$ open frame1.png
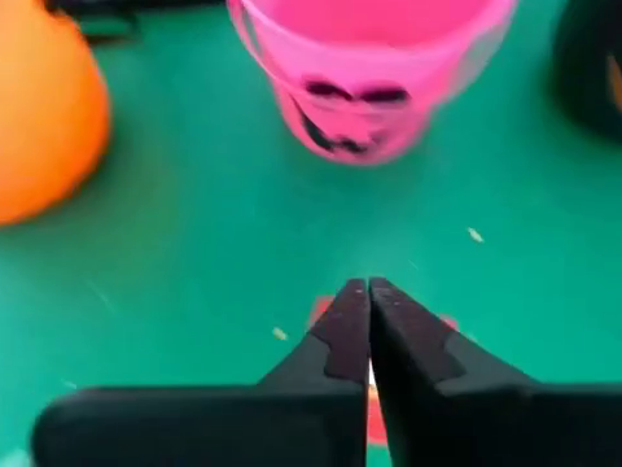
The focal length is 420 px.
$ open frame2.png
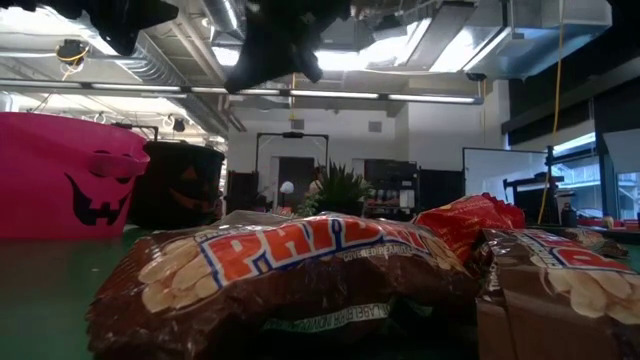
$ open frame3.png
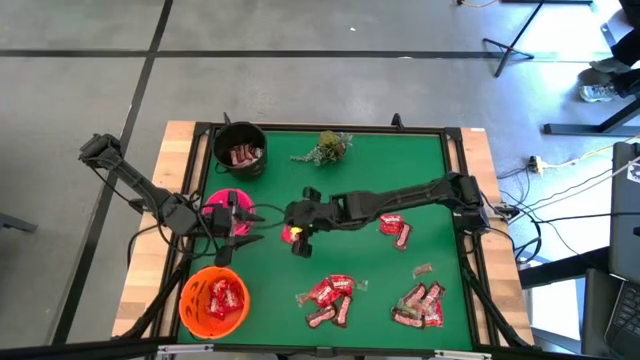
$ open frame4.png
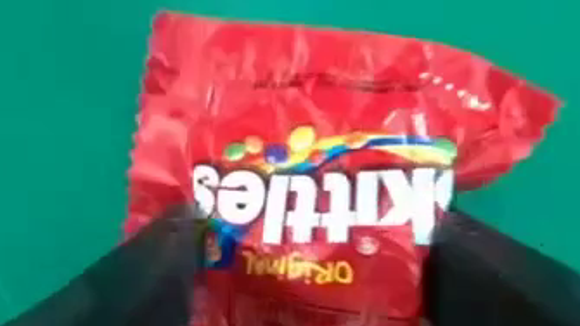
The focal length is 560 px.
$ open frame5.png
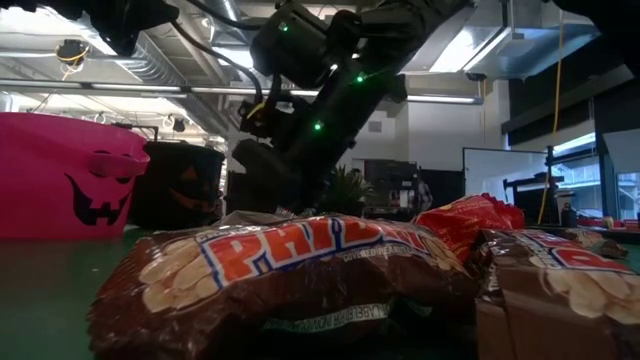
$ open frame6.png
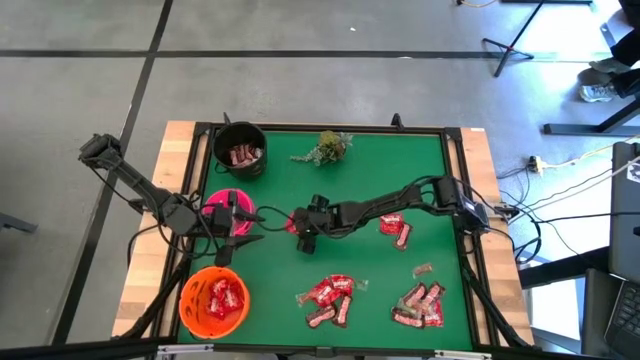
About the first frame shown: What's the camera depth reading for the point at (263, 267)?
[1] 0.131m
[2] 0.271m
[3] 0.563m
[2]
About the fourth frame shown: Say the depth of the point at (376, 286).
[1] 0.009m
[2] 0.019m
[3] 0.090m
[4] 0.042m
[3]
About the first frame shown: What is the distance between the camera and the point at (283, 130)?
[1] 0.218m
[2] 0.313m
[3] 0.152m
[2]
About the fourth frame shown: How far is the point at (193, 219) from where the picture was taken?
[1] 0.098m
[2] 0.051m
[1]
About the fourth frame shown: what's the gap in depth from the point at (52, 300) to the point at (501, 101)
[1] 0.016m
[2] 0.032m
[2]
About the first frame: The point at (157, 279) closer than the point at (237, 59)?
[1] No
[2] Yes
[2]
